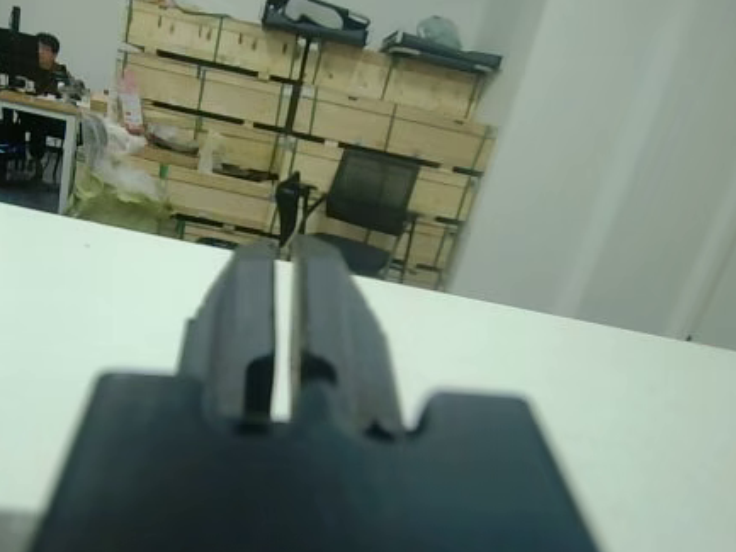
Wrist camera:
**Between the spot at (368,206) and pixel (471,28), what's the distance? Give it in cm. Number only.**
134

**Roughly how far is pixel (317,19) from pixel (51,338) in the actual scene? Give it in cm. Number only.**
274

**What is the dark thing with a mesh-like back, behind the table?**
It is a chair.

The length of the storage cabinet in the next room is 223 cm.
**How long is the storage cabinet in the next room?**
The storage cabinet in the next room is 223 cm long.

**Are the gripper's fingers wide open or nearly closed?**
Nearly closed

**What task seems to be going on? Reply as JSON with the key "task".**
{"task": "none clear; the gripper is held over an empty white surface"}

